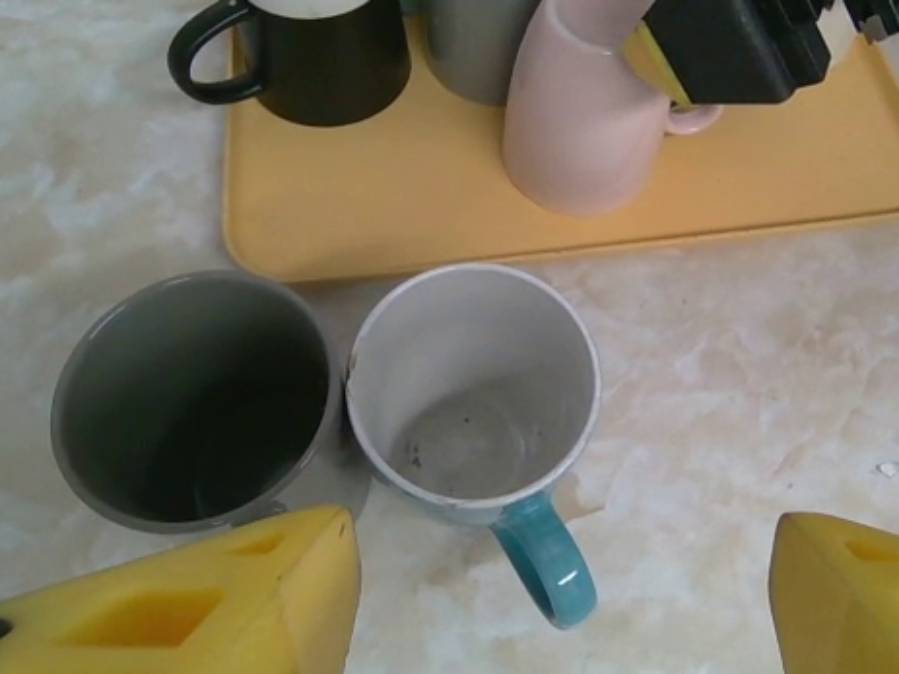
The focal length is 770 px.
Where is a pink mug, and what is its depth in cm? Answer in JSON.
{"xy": [577, 88], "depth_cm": 32.9}
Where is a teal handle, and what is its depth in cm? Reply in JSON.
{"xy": [546, 562], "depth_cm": 23.6}
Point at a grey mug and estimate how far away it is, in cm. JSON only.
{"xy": [195, 401], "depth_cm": 28.4}
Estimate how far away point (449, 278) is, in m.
0.262
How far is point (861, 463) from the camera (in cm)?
35.2
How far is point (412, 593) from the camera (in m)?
0.306
